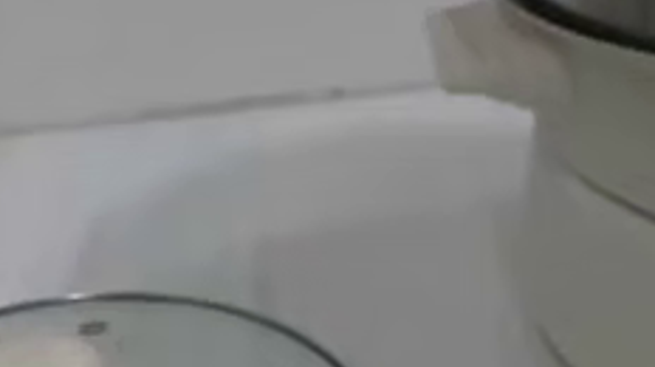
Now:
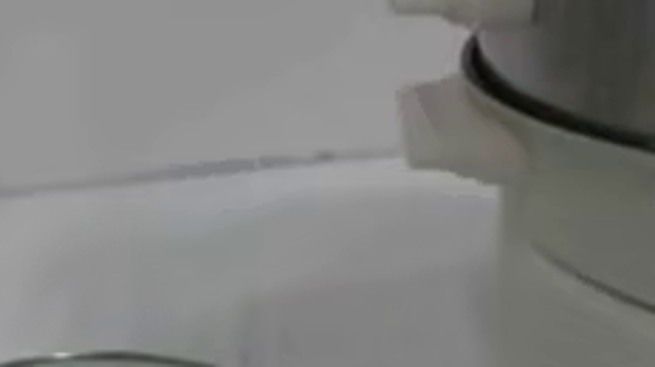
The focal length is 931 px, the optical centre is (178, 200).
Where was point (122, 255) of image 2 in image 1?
[130, 194]
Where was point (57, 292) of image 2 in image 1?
[64, 232]
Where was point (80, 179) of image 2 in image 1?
[84, 118]
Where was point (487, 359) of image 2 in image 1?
[513, 296]
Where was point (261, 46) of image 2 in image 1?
out of view
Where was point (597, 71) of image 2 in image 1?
out of view
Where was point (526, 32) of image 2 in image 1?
out of view
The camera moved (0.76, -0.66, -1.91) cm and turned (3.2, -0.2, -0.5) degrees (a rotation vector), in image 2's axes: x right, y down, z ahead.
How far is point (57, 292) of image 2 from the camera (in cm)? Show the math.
Match in image 1: (64, 232)
Lens distortion: small
Without the rotation = (64, 232) rotated by (-3.2, 0.2, 0.5) degrees = (66, 283)
Shift in x = 66 − 57 = 9 px, too small to triangulate
Depth by eye ≈ 56.8 cm
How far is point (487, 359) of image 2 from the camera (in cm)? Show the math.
Match in image 1: (513, 296)
Lens distortion: small
Without the rotation = (513, 296) rotated by (-3.2, 0.2, 0.5) degrees = (518, 352)
Shift in x = 518 − 487 = 31 px
Pixels from centre = 518 − 178 = 340 px
Depth = (focal length × move right − pixels from centre × move ahead) / shift = (931 × 0.76 − 340 × (-1.91)) / 31 = (707.56 − (-649.4)) / 31 = 1356.96 / 31 = 43.8 cm
